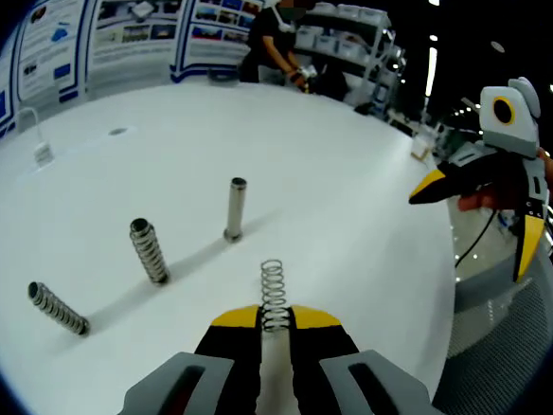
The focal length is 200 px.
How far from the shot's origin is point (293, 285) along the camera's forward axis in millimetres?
149

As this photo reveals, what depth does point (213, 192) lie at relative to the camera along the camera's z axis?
0.692 feet

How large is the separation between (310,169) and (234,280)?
0.711ft

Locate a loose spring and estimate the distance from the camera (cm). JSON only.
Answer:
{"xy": [273, 288], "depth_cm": 14.0}

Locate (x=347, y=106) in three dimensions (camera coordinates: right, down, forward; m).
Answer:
(0.548, -0.768, 1.328)

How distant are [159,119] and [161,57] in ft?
5.95

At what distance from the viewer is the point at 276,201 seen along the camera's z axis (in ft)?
0.73

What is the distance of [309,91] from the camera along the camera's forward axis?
1.27m

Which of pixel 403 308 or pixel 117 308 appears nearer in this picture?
pixel 117 308

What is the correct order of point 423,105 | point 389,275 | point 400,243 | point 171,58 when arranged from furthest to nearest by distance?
point 423,105, point 171,58, point 400,243, point 389,275

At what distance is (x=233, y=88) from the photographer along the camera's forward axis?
80.5 centimetres

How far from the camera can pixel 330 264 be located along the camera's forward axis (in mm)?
173

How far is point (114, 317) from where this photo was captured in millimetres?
88

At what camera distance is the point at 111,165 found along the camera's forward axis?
206mm

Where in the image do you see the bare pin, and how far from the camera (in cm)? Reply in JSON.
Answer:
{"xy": [237, 207], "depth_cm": 14.7}

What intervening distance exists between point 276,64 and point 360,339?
1.48 meters

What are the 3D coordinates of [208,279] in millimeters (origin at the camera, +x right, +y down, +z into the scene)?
(-50, 53, 136)

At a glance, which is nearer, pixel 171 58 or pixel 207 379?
pixel 207 379

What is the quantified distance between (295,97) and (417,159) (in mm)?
675
